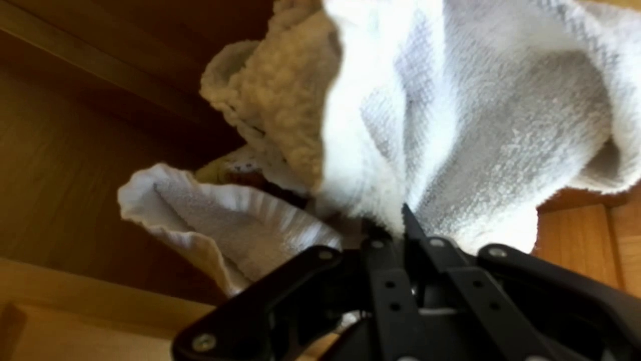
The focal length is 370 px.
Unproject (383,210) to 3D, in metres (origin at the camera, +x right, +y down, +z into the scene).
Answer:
(0.023, 0.010, 0.136)

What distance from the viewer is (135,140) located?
0.28 meters

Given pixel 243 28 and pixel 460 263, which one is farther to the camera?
pixel 243 28

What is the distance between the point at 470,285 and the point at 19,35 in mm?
265

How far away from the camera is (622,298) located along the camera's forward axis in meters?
0.10

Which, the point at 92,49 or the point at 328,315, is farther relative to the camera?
the point at 92,49

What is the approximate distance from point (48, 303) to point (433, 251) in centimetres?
11.6

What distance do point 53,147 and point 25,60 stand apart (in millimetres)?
56

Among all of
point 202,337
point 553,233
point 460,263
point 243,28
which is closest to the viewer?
point 202,337

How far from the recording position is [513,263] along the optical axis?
0.11 m

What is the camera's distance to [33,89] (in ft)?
0.82

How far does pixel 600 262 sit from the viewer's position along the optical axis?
10.37 inches

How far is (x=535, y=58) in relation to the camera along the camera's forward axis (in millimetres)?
132

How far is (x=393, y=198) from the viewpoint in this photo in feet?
0.44

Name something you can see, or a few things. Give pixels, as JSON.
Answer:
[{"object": "white towel", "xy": [481, 115]}]

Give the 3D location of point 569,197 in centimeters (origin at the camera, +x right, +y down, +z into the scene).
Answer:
(19.0, 1.2, 28.2)

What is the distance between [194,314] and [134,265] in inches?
6.45

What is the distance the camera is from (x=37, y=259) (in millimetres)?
231
